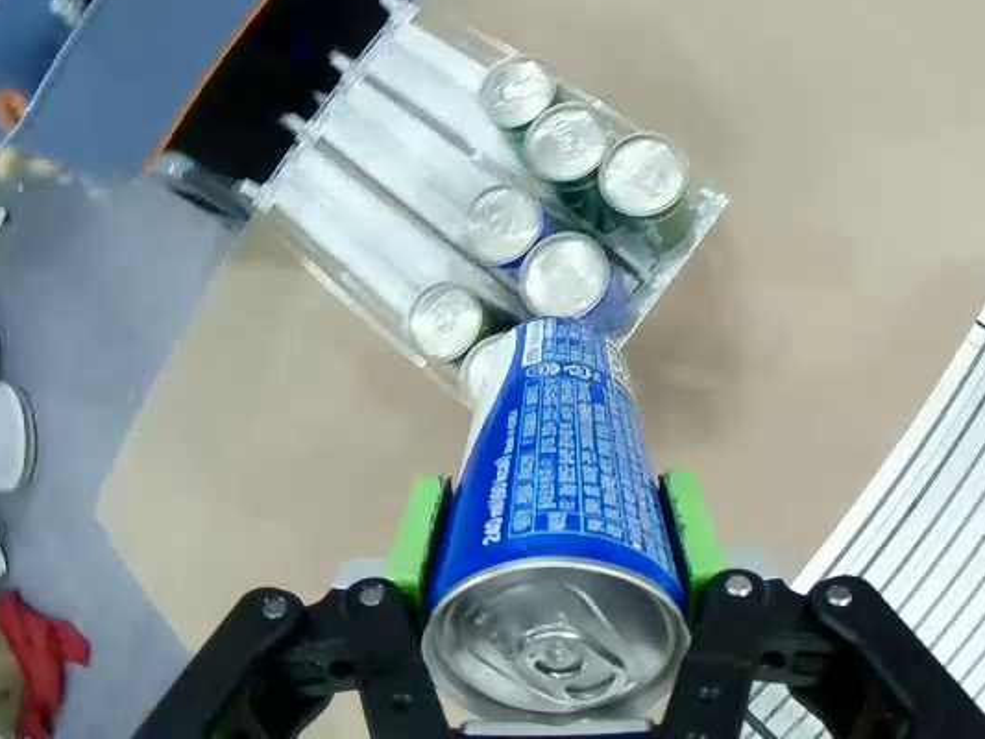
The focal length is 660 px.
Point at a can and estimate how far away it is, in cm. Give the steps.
Position in the image: (553, 490)
Endpoints: (446, 521), (664, 521)
Size in pixels = 664 - 446 = 218 px
True size ≈ 4.2 cm
Depth = focal length · true size / size in pixels = 660 · 4.2 / 218 = 12.7 cm
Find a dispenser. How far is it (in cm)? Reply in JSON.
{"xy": [363, 130], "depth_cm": 59.9}
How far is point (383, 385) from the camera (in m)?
0.561
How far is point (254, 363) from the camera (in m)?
0.598
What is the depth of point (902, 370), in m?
0.464
